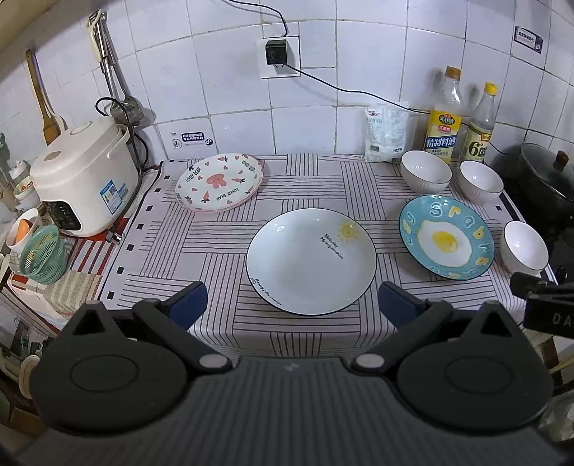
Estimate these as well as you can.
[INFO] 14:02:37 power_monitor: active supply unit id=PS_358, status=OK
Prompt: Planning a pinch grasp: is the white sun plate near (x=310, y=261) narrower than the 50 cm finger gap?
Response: yes

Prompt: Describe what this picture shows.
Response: A black gripper faces a kitchen counter with a striped cloth holding white, pink and blue plates, with white cups, bottles and a white rice cooker around them against a white tiled wall.

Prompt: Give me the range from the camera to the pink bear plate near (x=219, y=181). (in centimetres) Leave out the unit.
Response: 61

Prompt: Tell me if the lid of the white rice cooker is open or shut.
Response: The lid is shut.

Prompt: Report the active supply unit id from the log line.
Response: The active supply unit id is PS_358.

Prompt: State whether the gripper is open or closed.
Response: The gripper is open.

